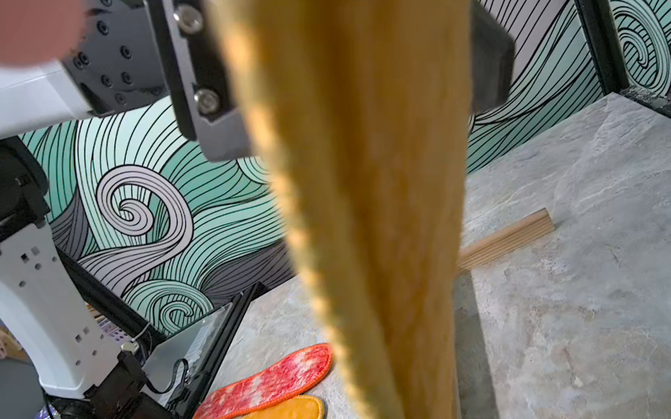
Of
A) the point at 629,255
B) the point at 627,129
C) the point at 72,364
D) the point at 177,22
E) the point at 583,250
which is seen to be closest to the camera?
the point at 177,22

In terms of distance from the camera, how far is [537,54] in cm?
56.7

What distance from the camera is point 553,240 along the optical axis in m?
0.375

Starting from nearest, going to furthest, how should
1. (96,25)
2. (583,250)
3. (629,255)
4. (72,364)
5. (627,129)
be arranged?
(96,25) < (629,255) < (583,250) < (627,129) < (72,364)

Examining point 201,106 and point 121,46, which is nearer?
point 201,106

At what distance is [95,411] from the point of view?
51.6 centimetres

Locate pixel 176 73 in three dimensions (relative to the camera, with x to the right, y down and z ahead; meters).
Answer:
(-0.057, -0.047, 0.157)

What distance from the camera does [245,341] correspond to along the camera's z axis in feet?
2.339

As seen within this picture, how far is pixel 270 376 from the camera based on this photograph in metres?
0.544

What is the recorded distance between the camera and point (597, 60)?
0.542 metres

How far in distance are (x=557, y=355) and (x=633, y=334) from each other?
56mm

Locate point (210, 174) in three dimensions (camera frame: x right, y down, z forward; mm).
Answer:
(-222, -58, 756)

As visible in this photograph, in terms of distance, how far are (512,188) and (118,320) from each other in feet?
2.794

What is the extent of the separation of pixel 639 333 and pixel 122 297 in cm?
96.5

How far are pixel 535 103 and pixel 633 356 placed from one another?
46.1cm

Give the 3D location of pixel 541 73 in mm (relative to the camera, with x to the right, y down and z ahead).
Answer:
(330, -203, 577)

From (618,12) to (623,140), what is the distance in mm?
180

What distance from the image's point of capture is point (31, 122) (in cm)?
29.4

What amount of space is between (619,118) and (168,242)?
81.9cm

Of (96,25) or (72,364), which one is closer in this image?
(96,25)

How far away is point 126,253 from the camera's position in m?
0.862

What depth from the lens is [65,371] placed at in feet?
1.598

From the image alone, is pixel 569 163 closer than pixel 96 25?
No
